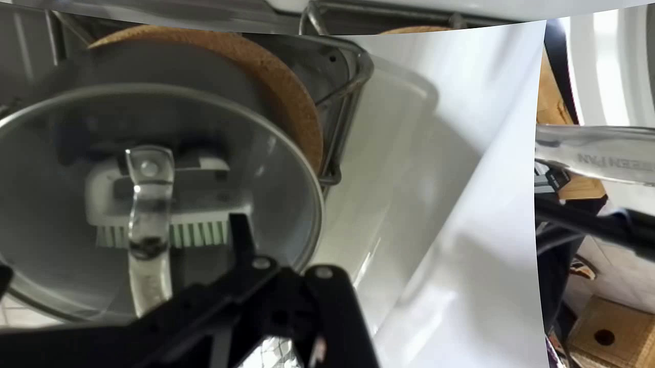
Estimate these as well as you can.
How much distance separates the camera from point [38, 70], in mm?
~320 millimetres.

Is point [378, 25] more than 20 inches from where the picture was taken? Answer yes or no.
No.

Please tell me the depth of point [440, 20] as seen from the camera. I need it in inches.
~11.4 inches.

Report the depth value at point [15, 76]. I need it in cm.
~32.3 centimetres.

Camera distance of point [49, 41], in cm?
~30.9 centimetres.

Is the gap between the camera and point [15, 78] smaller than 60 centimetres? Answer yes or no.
Yes.

